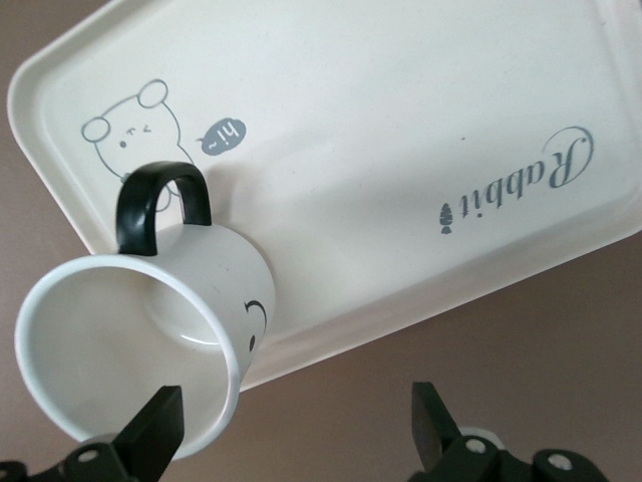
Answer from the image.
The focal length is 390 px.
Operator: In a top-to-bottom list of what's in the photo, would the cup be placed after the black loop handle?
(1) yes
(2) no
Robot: (1) yes
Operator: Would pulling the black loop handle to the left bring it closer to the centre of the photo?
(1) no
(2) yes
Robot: (1) no
